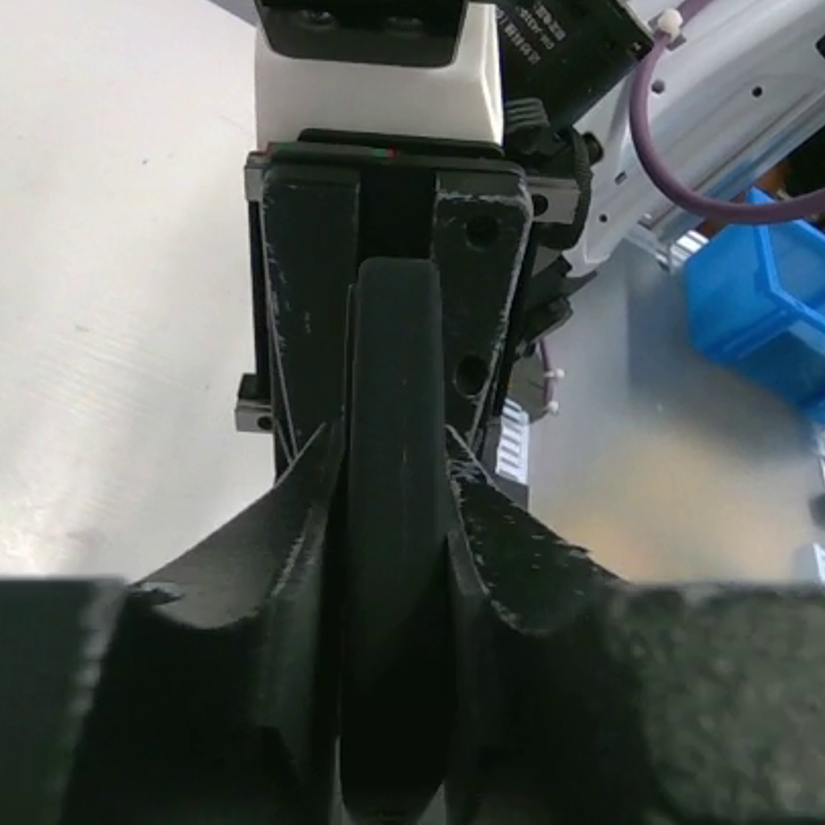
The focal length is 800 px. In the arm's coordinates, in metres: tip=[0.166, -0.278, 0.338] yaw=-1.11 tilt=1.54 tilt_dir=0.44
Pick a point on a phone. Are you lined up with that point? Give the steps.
Phone: at (396, 357)
Spot straight below the gripper: (41, 746)
Error right in the image ≈ -0.020 m (measured in the arm's xy plane; from this camera angle, the point appears right of the landing spot)
Error up in the image ≈ -0.011 m (measured in the arm's xy plane; from this camera angle, the point appears above the landing spot)
Image right, in the arm's axes = (cos(yaw), sin(yaw)) = (cos(-1.11), sin(-1.11)) = (0.445, -0.896)
Image up, in the arm's axes = (-sin(yaw), cos(yaw)) = (0.896, 0.445)
Move = error right × image right + error up × image up = -0.020 × (0.445, -0.896) + (-0.011) × (0.896, 0.445) = (-0.019, 0.013) m
Target = tip + move = (0.166, -0.278) + (-0.019, 0.013) = (0.147, -0.265) m
Distance to move = √((-0.019)² + 0.013²) = 0.023 m
Lined up (within 0.02 m)? 0.023 ≥ 0.02, so no
